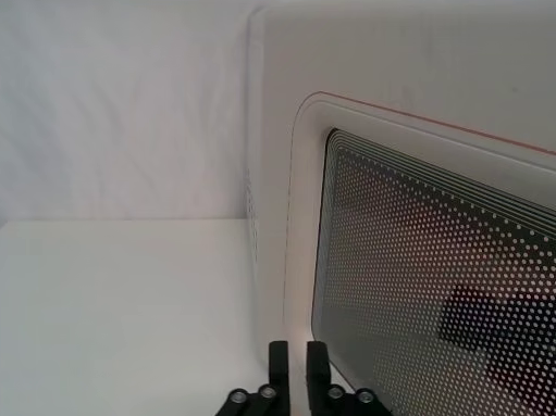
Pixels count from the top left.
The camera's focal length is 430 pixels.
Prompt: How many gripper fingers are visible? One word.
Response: Two

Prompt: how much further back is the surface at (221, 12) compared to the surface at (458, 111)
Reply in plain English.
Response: 34.4 cm farther.

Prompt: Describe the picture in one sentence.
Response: A black two-fingered gripper is in front of a white microwave with a dotted mesh window, standing on a white surface near a pale wall.

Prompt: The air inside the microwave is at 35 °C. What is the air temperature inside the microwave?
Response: 35 °C

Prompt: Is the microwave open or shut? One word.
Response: Shut

